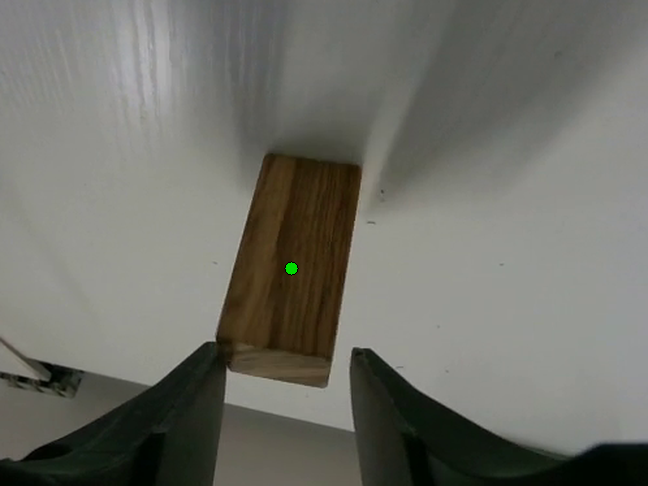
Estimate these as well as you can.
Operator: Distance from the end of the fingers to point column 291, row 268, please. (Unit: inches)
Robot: 1.1
